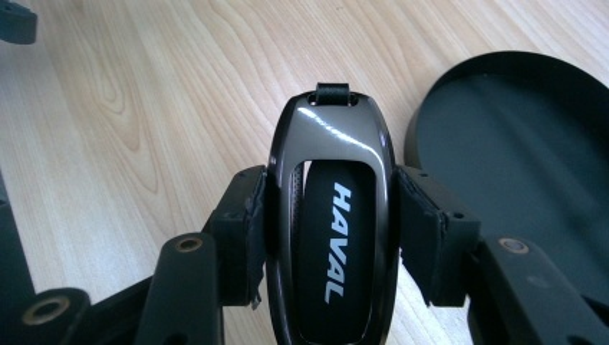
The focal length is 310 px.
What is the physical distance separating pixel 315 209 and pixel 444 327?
0.178m

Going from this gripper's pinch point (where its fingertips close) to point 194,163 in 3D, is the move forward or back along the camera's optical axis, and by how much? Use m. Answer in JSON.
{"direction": "forward", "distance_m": 0.128}

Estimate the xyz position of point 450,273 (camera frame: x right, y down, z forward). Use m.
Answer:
(0.033, 0.023, 0.069)

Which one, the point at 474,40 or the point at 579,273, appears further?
the point at 474,40

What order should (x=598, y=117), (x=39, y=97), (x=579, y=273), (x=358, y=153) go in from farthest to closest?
(x=39, y=97) > (x=598, y=117) > (x=579, y=273) > (x=358, y=153)

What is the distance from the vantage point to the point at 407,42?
0.269 m

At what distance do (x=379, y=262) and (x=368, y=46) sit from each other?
0.759 ft

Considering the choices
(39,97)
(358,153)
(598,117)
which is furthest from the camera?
(39,97)

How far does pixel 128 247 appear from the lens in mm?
222

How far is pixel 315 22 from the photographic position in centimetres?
27.6

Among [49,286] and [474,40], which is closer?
[49,286]

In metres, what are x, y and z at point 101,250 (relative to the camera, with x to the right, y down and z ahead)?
(-0.145, 0.056, 0.222)

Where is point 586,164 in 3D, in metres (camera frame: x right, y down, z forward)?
(0.213, -0.006, 0.234)

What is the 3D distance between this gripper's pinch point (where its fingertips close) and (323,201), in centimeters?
3.0

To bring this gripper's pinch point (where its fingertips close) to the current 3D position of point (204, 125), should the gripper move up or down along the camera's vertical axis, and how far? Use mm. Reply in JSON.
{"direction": "up", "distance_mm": 44}

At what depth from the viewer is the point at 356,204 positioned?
0.083m

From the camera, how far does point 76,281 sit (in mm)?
216

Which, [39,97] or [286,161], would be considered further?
[39,97]

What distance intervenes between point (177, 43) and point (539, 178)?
0.312 meters

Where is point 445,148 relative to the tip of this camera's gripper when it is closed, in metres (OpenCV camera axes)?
(0.101, -0.025, 0.128)

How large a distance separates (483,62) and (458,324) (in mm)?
192

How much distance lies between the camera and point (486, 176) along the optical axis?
23.4 centimetres

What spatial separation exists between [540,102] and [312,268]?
264mm

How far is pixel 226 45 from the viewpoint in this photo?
0.271m

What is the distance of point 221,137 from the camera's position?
0.246 m

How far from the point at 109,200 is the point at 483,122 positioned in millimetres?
294

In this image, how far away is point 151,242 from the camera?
8.79 inches
